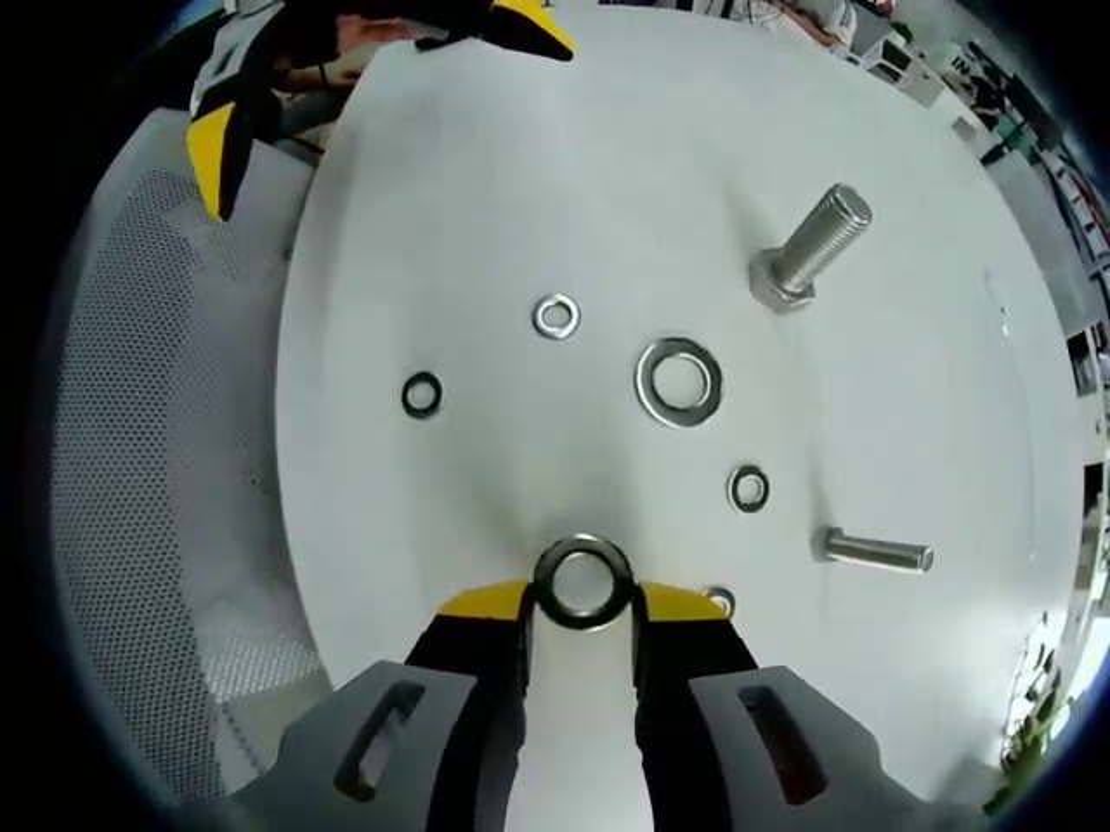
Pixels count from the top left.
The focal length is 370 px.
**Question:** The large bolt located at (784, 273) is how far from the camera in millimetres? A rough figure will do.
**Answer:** 125 mm

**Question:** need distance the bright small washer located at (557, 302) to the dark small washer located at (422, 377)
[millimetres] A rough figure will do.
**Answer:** 62 mm

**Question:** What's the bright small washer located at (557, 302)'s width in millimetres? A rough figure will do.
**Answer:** 19 mm

